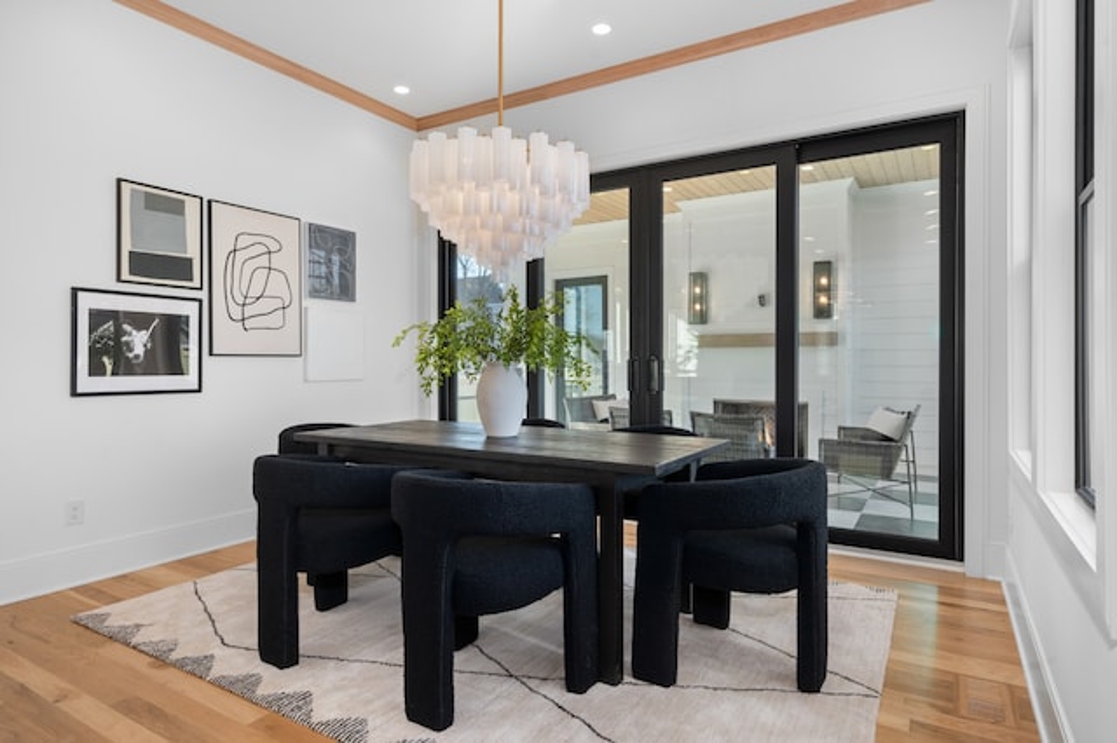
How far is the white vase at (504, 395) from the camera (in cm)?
292.8
